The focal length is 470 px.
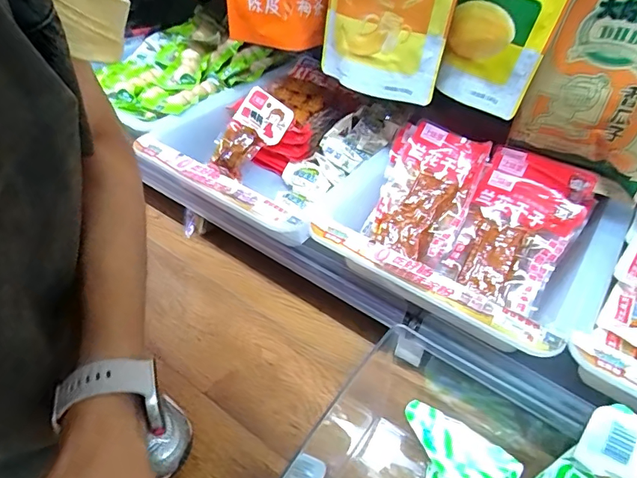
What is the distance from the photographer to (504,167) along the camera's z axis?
48.3 centimetres

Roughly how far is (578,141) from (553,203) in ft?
0.208

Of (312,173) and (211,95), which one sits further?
(211,95)

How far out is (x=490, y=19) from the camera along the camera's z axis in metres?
0.425

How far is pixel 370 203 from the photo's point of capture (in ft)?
1.741

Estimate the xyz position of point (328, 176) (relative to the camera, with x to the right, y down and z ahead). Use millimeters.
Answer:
(12, -78, 588)

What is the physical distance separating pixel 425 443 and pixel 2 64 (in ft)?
1.316

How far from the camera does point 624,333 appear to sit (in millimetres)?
415

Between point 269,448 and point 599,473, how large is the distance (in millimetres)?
295

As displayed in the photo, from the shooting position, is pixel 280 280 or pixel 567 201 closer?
pixel 567 201

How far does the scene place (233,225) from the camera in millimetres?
567

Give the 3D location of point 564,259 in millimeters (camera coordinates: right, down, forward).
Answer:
(242, 20, 457)

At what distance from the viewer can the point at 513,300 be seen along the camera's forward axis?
1.454 ft

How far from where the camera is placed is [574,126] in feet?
1.427

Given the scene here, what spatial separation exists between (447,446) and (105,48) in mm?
398

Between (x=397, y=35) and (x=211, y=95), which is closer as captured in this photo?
(x=397, y=35)

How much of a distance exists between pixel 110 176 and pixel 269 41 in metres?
0.277

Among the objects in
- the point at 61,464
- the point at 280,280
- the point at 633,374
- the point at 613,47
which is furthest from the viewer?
the point at 280,280

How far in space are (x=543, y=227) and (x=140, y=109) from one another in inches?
20.31

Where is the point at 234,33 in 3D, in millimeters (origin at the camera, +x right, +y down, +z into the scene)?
(-96, -235, 533)

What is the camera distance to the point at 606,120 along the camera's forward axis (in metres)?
0.414

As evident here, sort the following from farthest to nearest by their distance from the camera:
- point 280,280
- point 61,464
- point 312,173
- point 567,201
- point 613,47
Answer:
point 280,280 > point 312,173 > point 567,201 > point 613,47 > point 61,464

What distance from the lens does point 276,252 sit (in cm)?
54.2
